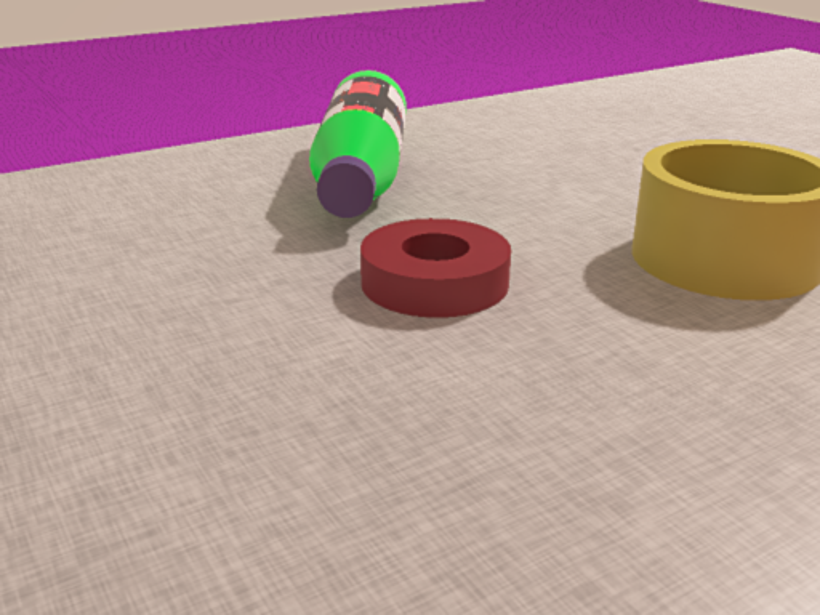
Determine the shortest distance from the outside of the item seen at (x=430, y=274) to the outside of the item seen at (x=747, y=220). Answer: 6.9 centimeters
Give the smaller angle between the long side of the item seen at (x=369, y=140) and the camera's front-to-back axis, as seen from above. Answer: 2°
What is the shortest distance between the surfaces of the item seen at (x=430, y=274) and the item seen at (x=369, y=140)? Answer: 2.9 centimeters
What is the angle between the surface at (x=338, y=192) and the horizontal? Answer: 90°
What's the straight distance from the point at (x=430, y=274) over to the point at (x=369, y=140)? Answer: 12.6 centimeters
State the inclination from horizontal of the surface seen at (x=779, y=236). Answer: 90°
